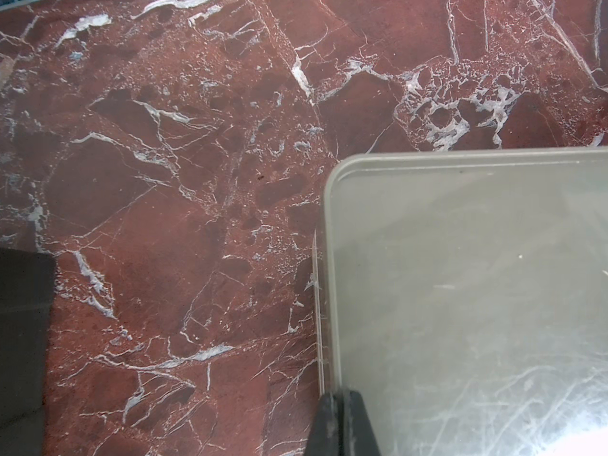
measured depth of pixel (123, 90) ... 33.8cm
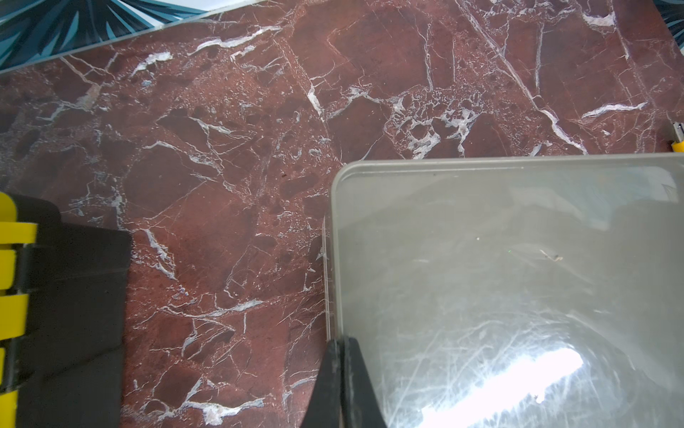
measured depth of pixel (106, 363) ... 24.1cm
